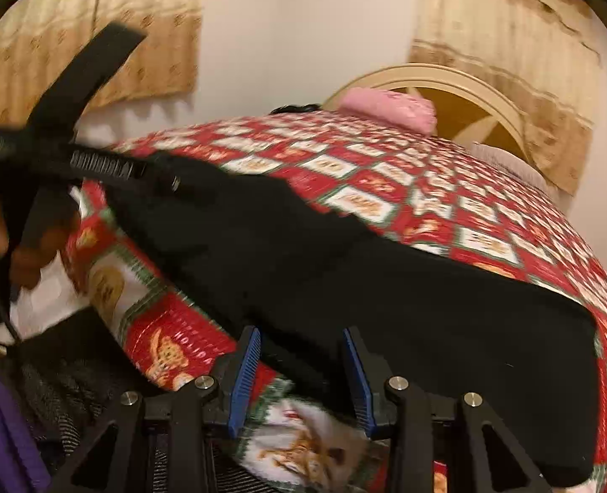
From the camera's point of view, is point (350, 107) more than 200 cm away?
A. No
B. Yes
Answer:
A
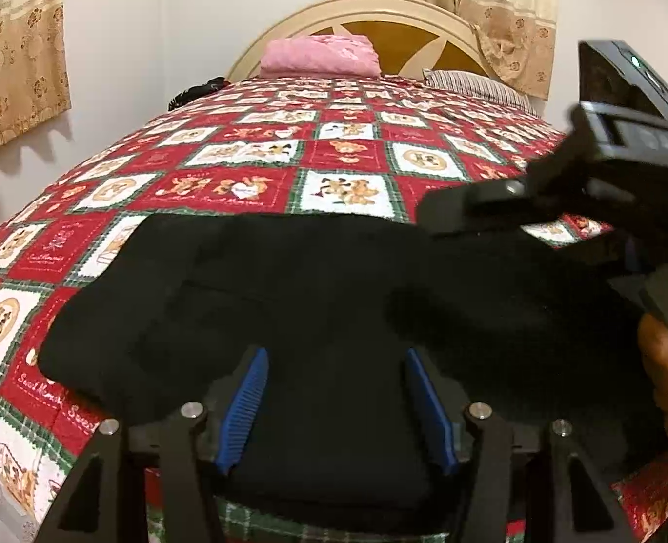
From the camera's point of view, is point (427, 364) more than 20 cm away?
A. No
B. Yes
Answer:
A
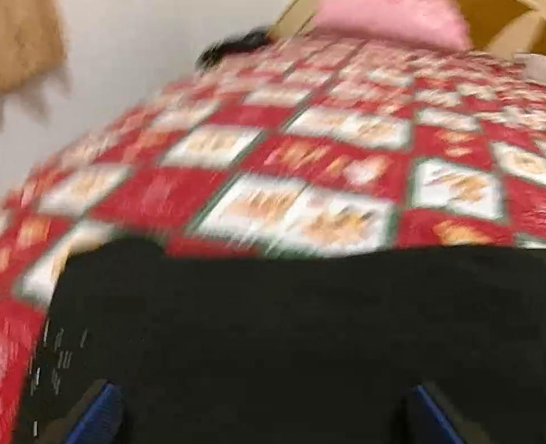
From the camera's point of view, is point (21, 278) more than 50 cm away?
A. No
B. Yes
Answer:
A
